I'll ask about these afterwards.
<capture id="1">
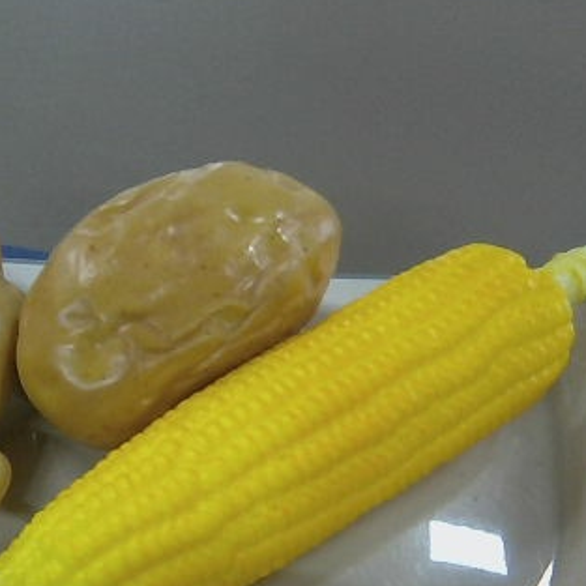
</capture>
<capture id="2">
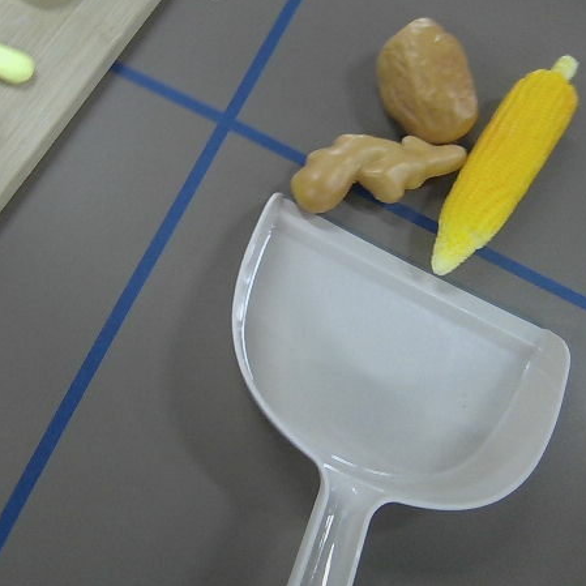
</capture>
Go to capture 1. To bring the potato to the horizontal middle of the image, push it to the right.
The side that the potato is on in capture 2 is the right.
